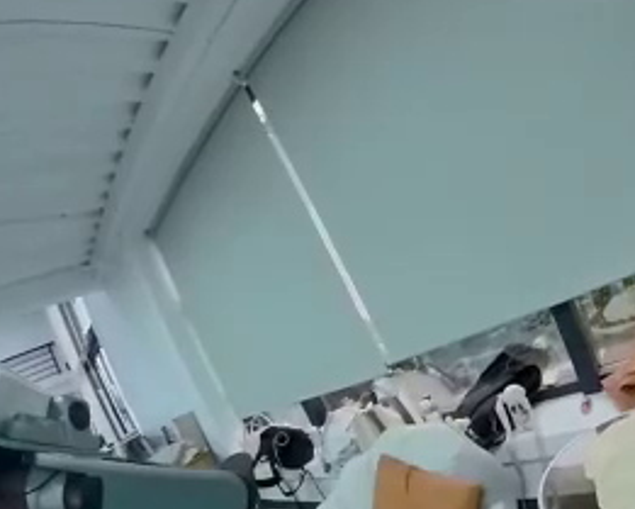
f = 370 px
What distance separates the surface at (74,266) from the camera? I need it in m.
3.62 metres
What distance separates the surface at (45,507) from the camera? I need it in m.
0.13 metres
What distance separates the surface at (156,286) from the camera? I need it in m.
3.07 metres
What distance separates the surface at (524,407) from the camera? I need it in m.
1.17 metres
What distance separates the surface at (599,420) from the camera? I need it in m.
0.96 metres
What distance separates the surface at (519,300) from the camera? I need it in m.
1.29 metres
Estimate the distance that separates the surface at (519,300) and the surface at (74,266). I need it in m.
4.08 metres
